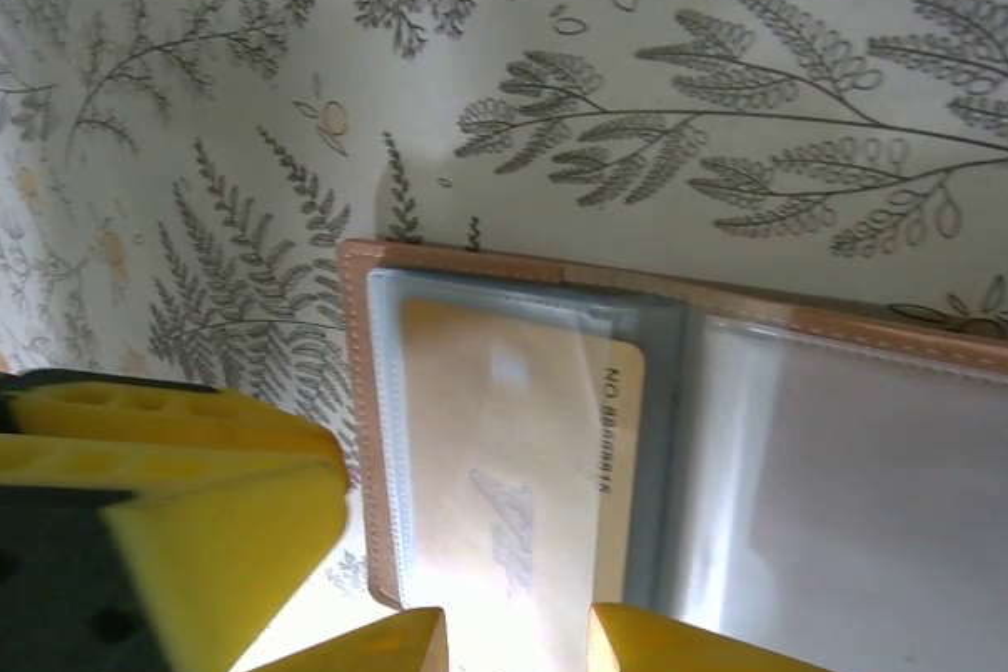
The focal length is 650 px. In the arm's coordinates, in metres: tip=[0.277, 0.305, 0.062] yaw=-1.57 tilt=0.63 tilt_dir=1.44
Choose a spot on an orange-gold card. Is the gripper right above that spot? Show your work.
Orange-gold card: pixel (523, 409)
Going straight down, the gripper lands at: (627, 525)
Error right in the image: about -0.022 m
Error up in the image: about 0.019 m
Image right, in the arm's axes = (cos(yaw), sin(yaw)) = (cos(-1.57), sin(-1.57)) = (0.001, -1.000)
Image up, in the arm's axes = (-sin(yaw), cos(yaw)) = (1.000, 0.001)
Move = error right * image right + error up * image up = -0.022 * (0.001, -1.000) + 0.019 * (1.000, 0.001) = (0.019, 0.022) m
Goal = tip + move = (0.277, 0.305) + (0.019, 0.022) = (0.296, 0.327) m
Distance to move = sqrt(0.019^2 + 0.022^2) = 0.029 m
Lined up (within 0.02 m)? 0.029 >= 0.02, so no
